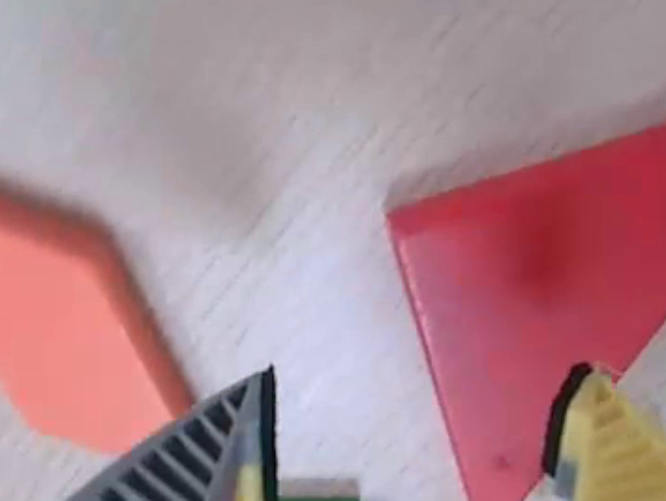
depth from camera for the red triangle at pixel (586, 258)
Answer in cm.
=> 13.9 cm
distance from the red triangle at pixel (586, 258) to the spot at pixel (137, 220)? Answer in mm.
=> 72 mm
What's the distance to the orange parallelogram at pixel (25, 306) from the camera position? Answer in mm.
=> 137 mm
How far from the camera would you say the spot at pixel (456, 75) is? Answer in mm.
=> 128 mm
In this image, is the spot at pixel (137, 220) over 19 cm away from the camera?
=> No
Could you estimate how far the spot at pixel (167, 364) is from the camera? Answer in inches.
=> 5.8 in
